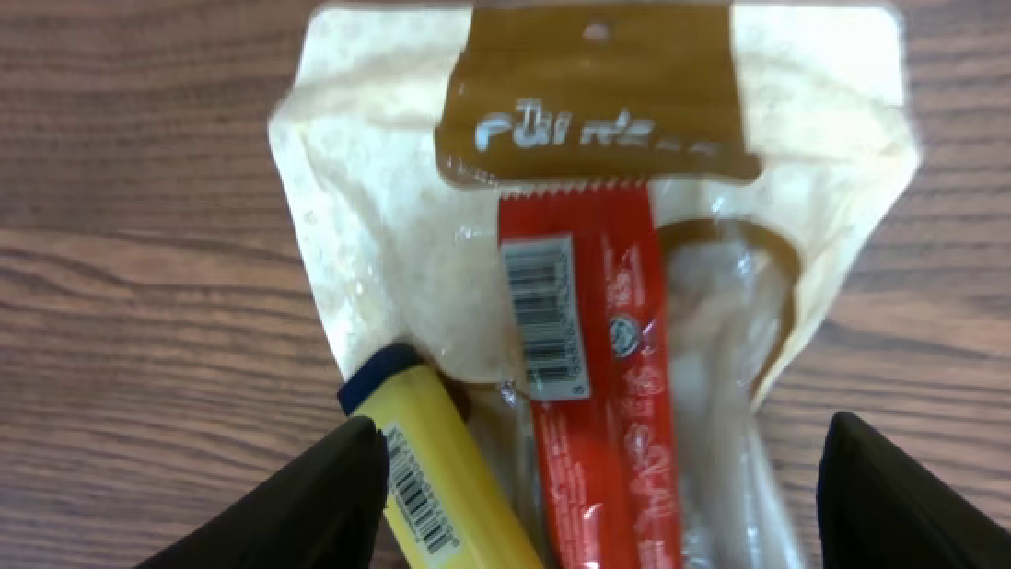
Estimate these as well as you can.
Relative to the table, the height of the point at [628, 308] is 2 inches.
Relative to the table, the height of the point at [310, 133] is 1 inch.
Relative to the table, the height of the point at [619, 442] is 2 inches.
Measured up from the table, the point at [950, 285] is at 0 inches.
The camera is 6 inches above the table.
